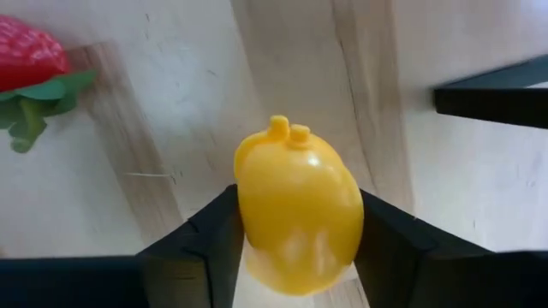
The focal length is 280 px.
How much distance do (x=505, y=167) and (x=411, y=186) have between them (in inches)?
1.72

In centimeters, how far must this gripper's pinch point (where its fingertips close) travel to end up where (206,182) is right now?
3.8

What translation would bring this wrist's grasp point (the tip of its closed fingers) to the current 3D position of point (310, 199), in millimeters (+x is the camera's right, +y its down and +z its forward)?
(0, -6, -31)

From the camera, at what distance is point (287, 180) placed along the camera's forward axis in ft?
0.260

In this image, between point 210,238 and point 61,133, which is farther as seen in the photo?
point 61,133

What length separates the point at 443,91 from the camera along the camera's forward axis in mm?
106

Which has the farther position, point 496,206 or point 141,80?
point 496,206

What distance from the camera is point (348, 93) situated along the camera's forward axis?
0.110m

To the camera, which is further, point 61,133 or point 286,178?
point 61,133

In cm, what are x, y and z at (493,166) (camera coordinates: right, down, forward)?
(9.8, 0.6, 12.2)

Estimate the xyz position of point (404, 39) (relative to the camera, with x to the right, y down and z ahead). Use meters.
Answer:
(0.052, -0.044, 0.108)

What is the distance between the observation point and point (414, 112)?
11.4 centimetres

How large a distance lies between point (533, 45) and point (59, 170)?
0.196 metres

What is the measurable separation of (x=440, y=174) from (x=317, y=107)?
0.063m

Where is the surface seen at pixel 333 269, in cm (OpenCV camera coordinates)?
(1.8, 3.5, 8.3)

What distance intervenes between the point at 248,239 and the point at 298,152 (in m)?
0.032

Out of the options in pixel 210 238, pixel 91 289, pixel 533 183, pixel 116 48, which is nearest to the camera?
pixel 91 289

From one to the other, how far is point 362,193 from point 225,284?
0.053 metres

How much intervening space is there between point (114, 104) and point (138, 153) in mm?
20

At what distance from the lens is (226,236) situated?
2.86 inches

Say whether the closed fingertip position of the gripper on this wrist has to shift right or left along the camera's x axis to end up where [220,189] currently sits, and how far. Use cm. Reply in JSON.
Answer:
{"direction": "left", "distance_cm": 3.2}

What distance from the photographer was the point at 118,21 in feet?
0.320

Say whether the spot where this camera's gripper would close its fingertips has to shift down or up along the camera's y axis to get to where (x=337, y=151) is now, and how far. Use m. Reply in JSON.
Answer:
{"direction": "up", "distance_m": 0.019}

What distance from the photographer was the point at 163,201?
113 millimetres

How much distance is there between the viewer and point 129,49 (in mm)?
100

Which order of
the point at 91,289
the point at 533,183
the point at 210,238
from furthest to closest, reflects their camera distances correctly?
the point at 533,183
the point at 210,238
the point at 91,289

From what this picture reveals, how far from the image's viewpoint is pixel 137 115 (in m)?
0.105
